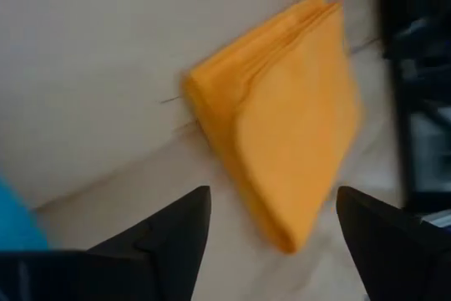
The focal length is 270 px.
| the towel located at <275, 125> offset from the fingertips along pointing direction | 9.4 centimetres. |
